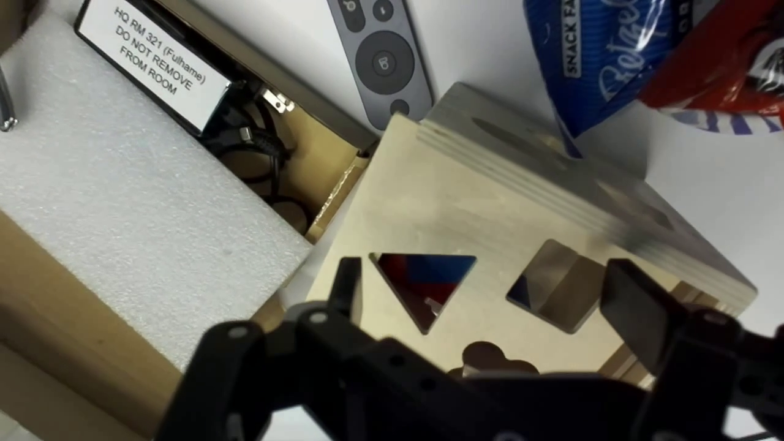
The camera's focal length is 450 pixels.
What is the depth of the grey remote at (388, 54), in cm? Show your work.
Real size: about 4.5 cm
Edges: (351, 66), (416, 47)
Apparent size = sqrt((416 - 351)^2 + (66 - 47)^2) = 68 px
Depth = focal length * real size / apparent size = 450 * 4.5 / 68 = 29.8 cm
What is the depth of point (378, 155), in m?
0.185
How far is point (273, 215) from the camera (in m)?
0.300
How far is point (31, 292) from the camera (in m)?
0.287
